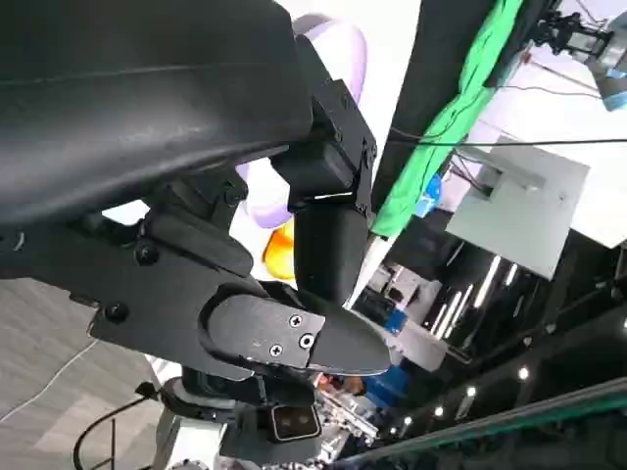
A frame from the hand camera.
<question>What is the direct line distance between point column 105, row 370 and point column 353, row 60 in meters? Roughly is fine.</question>
<answer>1.6 meters.</answer>
<question>Point column 384, row 442 is how far from the camera in meters? Roughly is fine.</question>
<answer>4.8 meters.</answer>
<question>Find the distance between point column 290, row 224 and the camera. Give it in meters. Roughly is fine.</question>
<answer>0.5 meters.</answer>
<question>Which lies at a shorter distance from the camera: point column 500, row 356 or point column 105, row 370?</question>
<answer>Point column 105, row 370.</answer>
<question>Point column 599, row 24 closer than point column 504, row 310? (yes/no)</question>
<answer>Yes.</answer>
<question>I'd like the distance from the camera to point column 353, row 60. Give it in meters. Roughly is fine.</question>
<answer>0.4 meters.</answer>
